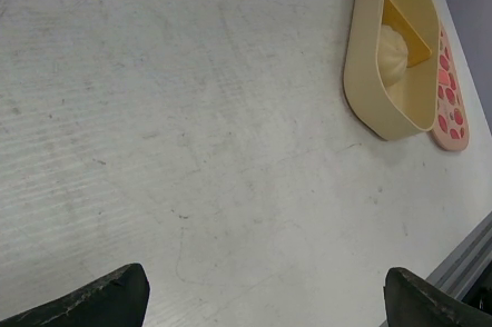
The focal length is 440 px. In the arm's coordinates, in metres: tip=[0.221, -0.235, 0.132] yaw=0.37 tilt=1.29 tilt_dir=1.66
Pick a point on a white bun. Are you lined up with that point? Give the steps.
White bun: at (393, 40)
Spot straight below the gripper: (115, 305)
Gap right in the picture ≈ 0.220 m
Gap up in the picture ≈ 0.262 m
Picture right, in the arm's axes = (cos(yaw), sin(yaw)) = (cos(0.37), sin(0.37)) = (0.932, 0.362)
Picture up, in the arm's axes = (-sin(yaw), cos(yaw)) = (-0.362, 0.932)
Move = gap right × picture right + gap up × picture up = 0.220 × (0.932, 0.362) + 0.262 × (-0.362, 0.932) = (0.110, 0.324) m
Target = tip + move = (0.221, -0.235) + (0.110, 0.324) = (0.331, 0.089) m
Distance to move = √(0.110² + 0.324²) = 0.342 m
Lined up (within 0.02 m)? 0.342 ≥ 0.02, so no
